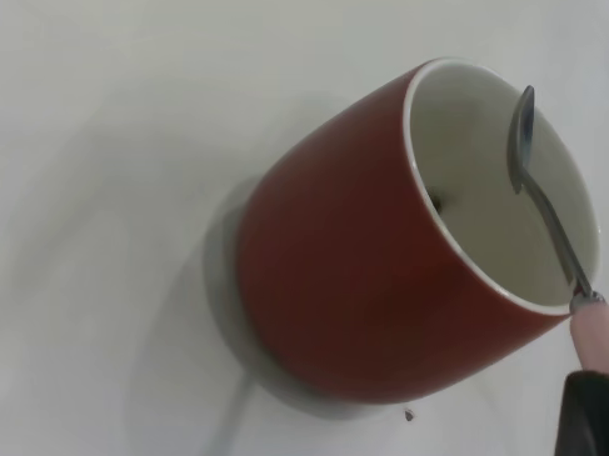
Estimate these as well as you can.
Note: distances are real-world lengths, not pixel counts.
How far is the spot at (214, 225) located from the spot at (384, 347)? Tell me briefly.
Roughly 8.1 cm in a straight line.
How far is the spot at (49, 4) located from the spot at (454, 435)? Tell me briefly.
Roughly 21.0 cm in a straight line.
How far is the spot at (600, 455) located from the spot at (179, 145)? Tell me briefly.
Roughly 20.2 cm in a straight line.
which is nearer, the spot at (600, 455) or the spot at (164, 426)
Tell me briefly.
The spot at (600, 455) is nearer the lens.
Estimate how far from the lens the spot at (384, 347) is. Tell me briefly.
About 21.4 cm from the camera.
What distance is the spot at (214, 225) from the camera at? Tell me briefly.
The depth is 26.4 cm.
